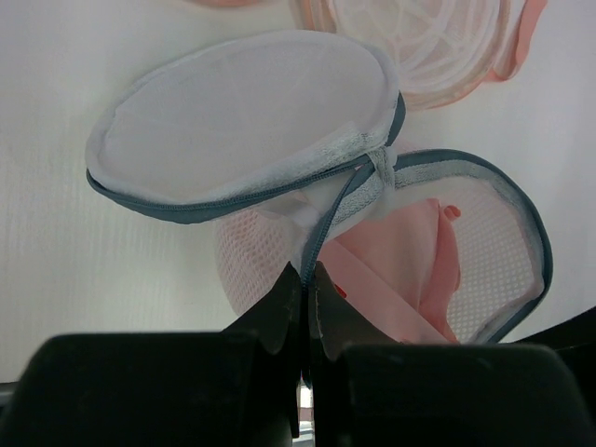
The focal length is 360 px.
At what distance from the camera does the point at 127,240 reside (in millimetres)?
243

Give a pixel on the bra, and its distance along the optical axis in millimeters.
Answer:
[242,120], 210 millimeters

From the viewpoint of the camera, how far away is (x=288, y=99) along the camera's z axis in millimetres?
211

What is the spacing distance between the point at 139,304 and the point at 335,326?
21.2 centimetres

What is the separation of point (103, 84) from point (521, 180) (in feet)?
1.21

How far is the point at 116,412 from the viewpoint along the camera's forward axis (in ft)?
0.10

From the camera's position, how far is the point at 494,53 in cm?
29.5

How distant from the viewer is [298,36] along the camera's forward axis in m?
0.23

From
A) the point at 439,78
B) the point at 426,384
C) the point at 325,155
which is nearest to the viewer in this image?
the point at 426,384

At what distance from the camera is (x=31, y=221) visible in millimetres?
223

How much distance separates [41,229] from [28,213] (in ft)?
0.04

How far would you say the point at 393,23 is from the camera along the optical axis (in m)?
0.28

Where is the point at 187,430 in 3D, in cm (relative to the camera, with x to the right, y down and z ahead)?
(-0.9, 1.7, 2.9)

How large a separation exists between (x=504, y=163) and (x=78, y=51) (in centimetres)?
35.4

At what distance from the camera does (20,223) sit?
0.725ft

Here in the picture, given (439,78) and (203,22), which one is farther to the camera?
(439,78)

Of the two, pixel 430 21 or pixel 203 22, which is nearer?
pixel 203 22

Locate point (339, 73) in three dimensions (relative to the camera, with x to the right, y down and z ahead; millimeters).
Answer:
(21, -89, 213)
